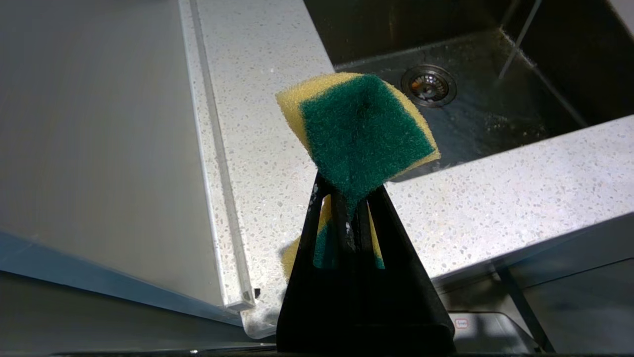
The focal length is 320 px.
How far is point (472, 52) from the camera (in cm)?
73.4
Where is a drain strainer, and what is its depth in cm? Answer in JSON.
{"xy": [428, 83], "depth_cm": 69.6}
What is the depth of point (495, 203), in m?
0.281
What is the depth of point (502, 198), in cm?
28.3
